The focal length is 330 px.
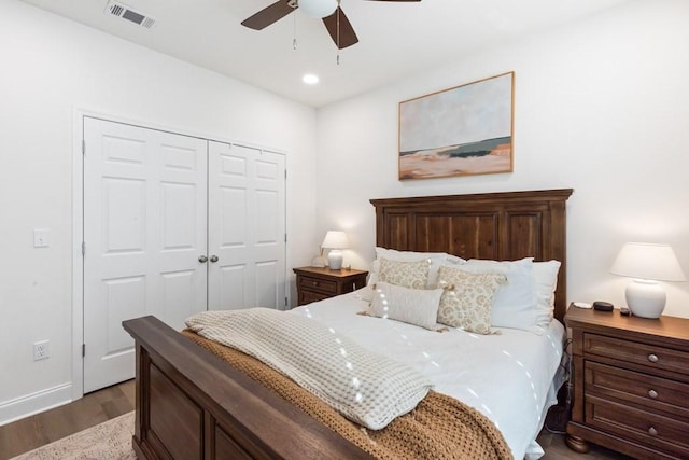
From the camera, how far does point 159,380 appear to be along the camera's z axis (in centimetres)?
159

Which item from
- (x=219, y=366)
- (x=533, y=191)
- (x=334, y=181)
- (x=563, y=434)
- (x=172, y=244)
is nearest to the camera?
(x=219, y=366)

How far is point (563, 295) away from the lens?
244 cm

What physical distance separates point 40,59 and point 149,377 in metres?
2.31

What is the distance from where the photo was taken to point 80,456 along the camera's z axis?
1.89 metres

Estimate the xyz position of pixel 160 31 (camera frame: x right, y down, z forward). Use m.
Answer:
(-1.42, -1.53, 2.59)

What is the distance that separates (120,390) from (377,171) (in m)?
3.00

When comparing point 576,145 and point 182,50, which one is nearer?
point 576,145

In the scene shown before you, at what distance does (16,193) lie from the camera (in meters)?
2.24

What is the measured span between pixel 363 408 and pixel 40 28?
318cm

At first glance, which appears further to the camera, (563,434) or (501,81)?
(501,81)

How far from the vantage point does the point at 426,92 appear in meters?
3.17

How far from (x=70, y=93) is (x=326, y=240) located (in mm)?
2462

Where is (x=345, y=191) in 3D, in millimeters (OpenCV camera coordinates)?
(6, -452, 3910)

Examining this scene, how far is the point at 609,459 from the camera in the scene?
1872 millimetres

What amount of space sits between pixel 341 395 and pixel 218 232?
2.55 meters

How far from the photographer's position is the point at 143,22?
2.46m

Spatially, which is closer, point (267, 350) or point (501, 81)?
point (267, 350)

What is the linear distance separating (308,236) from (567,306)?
2.76m

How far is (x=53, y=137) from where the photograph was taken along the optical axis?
2377mm

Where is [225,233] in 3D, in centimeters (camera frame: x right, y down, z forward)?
(-120, 3, 337)

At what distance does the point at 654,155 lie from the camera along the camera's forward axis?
213 centimetres

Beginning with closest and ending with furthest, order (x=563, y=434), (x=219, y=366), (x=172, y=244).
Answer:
(x=219, y=366) < (x=563, y=434) < (x=172, y=244)
